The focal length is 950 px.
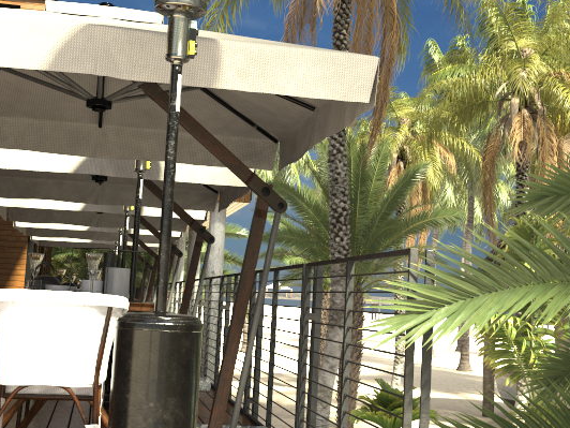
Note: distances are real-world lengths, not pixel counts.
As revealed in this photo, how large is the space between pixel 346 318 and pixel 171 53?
134 centimetres

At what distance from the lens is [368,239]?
65.9 feet

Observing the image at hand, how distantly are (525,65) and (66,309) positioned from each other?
1789cm

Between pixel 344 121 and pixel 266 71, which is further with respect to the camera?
pixel 344 121

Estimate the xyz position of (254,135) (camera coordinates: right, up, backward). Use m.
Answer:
(-0.20, 0.53, -6.39)

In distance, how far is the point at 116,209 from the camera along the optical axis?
34.6ft

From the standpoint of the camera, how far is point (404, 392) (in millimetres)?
3180

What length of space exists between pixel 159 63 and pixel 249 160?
2492mm

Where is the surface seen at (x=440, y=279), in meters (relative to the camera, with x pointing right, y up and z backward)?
(0.53, -0.22, -3.18)

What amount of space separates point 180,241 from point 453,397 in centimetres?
1042

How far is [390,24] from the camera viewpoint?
1850 centimetres

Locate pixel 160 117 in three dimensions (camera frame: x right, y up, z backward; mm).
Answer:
(-802, 622, -6144)

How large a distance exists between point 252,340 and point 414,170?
51.9 feet

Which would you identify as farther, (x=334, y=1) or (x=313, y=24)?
(x=313, y=24)

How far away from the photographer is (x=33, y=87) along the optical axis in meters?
5.78

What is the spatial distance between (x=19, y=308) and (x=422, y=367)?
1632 millimetres

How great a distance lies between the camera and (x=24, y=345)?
3832 millimetres

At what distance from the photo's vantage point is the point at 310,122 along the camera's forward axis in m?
5.51

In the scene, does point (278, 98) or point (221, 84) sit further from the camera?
point (278, 98)

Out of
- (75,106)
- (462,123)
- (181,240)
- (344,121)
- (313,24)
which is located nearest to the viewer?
(344,121)

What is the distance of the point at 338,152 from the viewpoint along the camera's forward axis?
61.4ft

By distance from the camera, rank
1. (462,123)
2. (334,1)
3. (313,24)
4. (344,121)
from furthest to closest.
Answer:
(462,123), (313,24), (334,1), (344,121)

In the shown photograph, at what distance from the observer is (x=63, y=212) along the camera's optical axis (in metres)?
12.8
